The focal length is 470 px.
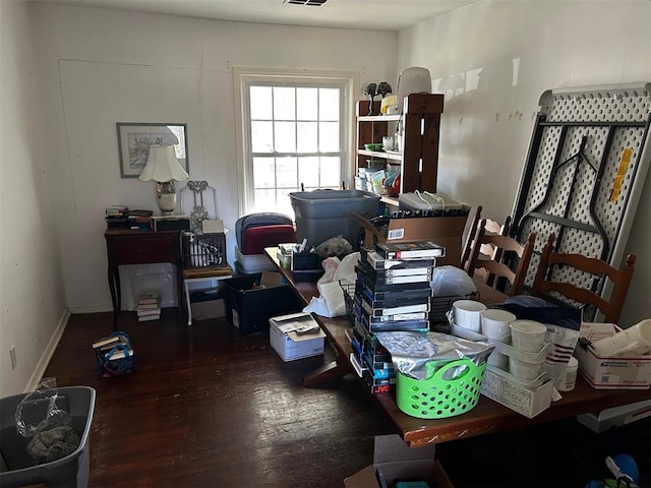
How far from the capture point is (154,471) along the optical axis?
2.08 metres

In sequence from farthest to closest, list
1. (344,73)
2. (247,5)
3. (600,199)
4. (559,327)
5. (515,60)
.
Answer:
(344,73), (247,5), (515,60), (600,199), (559,327)

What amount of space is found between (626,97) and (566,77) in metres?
0.42

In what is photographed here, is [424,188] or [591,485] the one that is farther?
[424,188]

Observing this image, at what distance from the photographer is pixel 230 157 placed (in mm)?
4051

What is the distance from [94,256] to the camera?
3.88m

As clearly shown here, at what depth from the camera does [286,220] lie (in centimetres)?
416

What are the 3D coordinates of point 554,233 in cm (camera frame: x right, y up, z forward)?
(119, 6, 246)

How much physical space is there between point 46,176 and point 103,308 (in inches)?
45.8

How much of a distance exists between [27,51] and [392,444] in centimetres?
340

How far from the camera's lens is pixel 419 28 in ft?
12.7

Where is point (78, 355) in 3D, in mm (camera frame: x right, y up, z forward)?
(-1655, -748, 3166)

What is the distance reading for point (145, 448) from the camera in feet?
7.31

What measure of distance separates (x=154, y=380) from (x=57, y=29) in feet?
8.67

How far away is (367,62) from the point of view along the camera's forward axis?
13.8 feet

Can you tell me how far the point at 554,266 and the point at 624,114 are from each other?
782 millimetres

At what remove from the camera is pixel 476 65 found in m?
3.17

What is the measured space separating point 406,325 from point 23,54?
315 cm

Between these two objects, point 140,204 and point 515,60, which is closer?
point 515,60

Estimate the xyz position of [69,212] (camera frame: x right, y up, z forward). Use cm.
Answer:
(-204, 25, 376)

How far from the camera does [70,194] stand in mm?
3734

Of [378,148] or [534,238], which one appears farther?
[378,148]

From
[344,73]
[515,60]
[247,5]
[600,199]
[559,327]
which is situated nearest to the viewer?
[559,327]
